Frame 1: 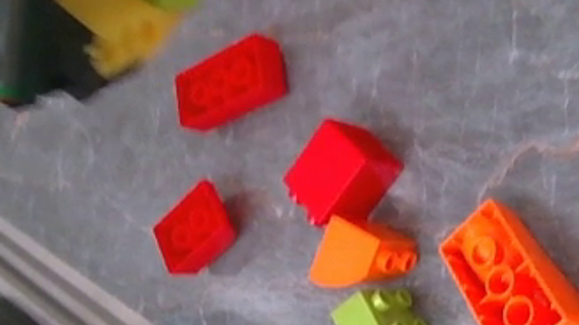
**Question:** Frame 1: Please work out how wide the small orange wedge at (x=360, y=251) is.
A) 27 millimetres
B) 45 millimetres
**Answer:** A

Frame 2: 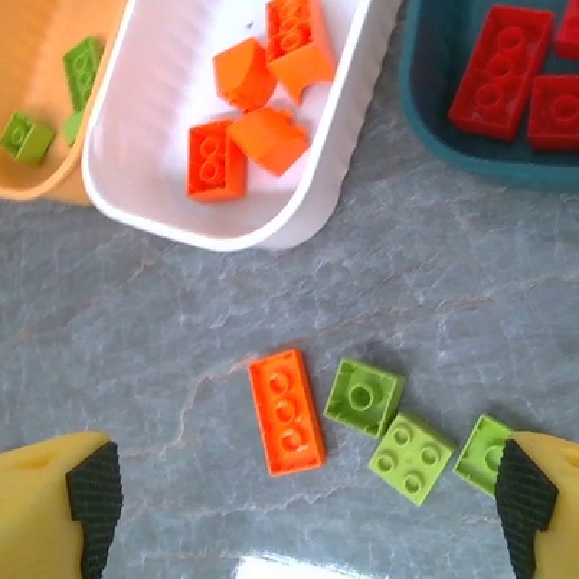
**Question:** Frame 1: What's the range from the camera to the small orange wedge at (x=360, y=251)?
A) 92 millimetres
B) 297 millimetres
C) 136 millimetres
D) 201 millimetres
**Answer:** B

